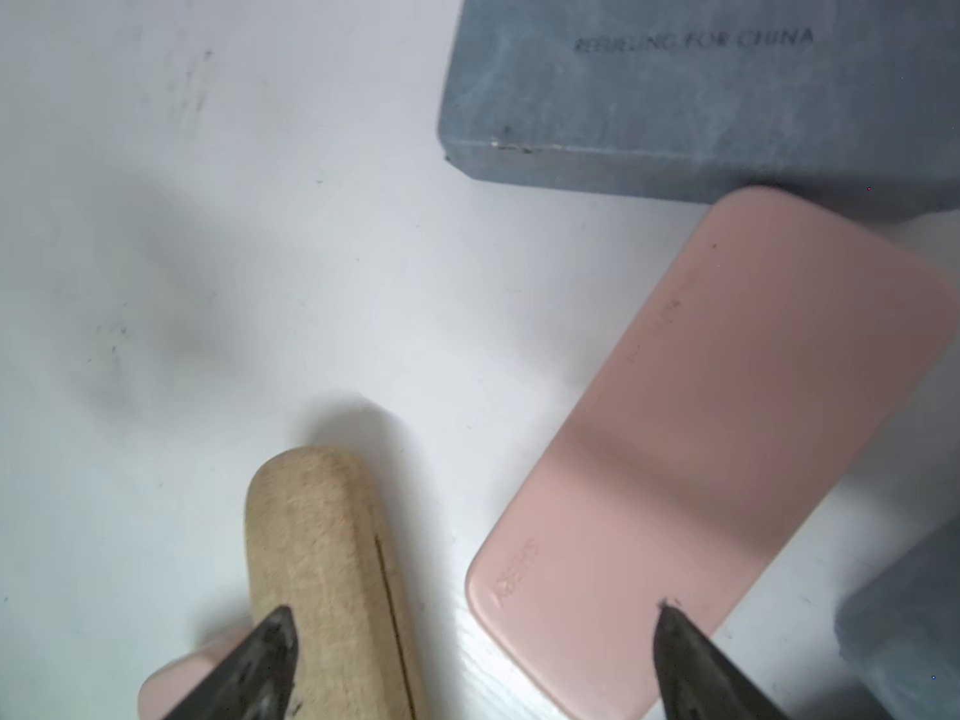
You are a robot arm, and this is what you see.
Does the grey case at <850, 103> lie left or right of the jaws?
Right.
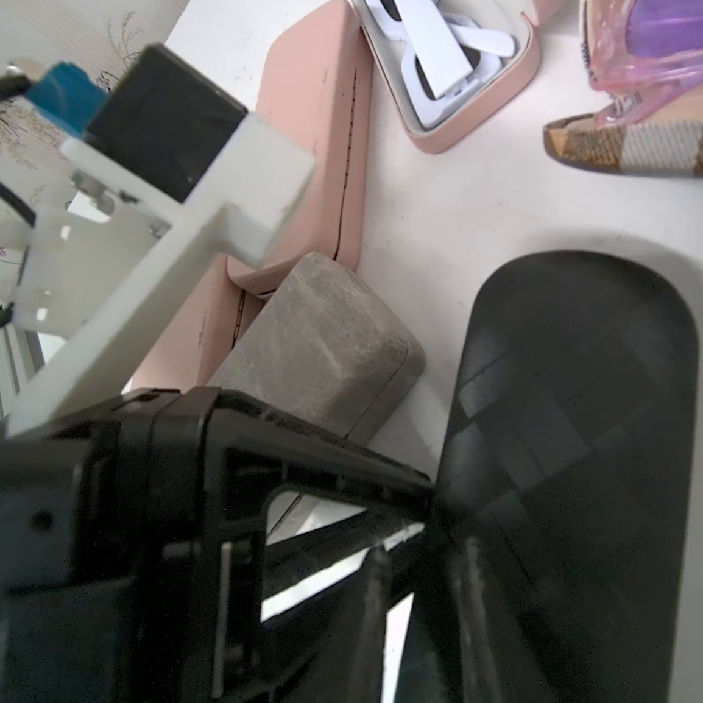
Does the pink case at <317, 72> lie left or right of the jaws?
Left.
